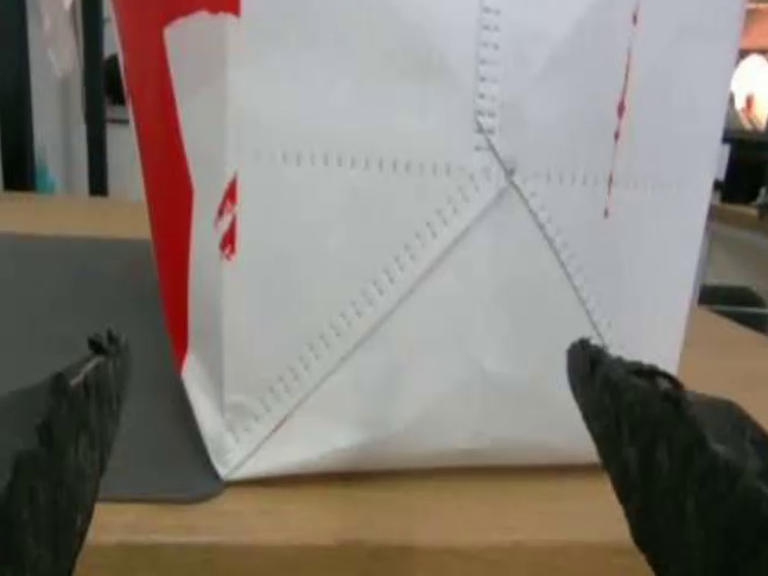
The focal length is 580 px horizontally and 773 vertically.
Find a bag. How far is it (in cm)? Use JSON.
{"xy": [444, 207], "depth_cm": 21.1}
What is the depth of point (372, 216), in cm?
21.0
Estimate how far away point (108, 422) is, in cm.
11.8
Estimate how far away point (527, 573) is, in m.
0.206
